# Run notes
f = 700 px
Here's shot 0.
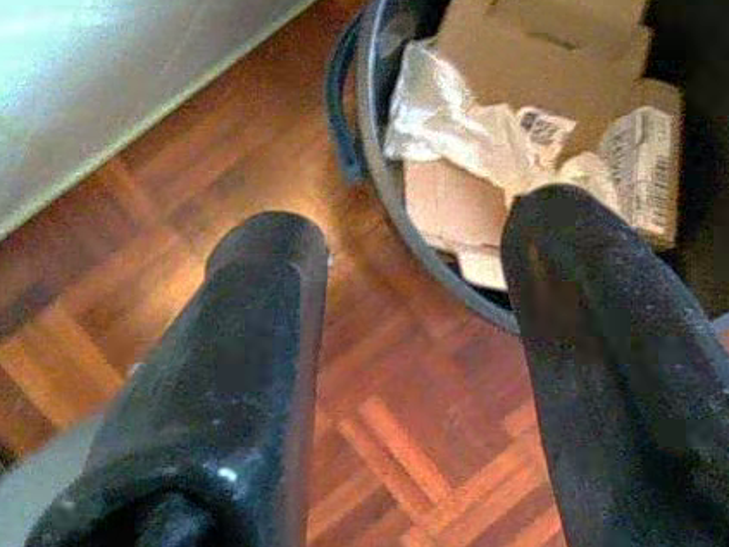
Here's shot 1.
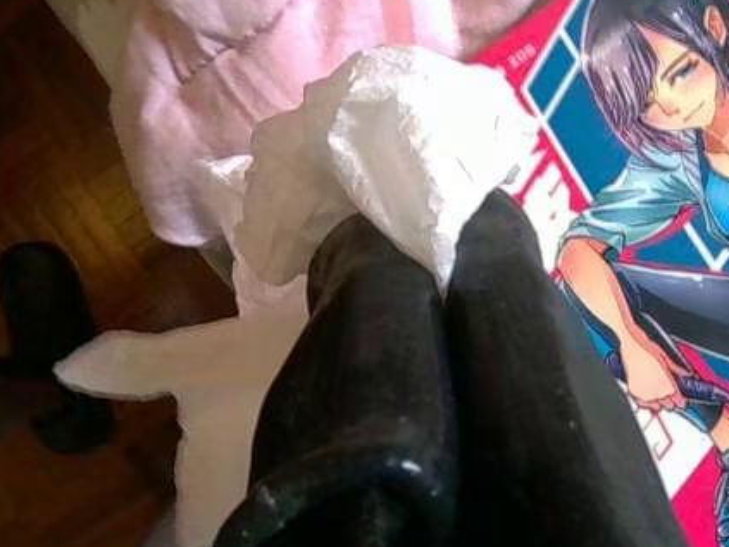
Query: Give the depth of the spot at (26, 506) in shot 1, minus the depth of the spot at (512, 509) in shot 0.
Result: 158 millimetres
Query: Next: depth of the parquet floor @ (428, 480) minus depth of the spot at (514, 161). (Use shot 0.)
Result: about 147 millimetres
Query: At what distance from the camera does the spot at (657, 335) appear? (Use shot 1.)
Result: about 212 millimetres
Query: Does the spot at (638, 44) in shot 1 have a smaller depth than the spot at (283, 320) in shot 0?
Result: no
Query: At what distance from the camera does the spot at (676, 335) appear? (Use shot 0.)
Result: about 62 millimetres
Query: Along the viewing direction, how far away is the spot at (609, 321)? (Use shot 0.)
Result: about 66 millimetres
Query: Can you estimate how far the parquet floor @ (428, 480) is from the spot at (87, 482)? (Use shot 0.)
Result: about 631 millimetres
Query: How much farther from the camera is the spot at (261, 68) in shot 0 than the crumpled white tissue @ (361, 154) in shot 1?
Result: 574 millimetres
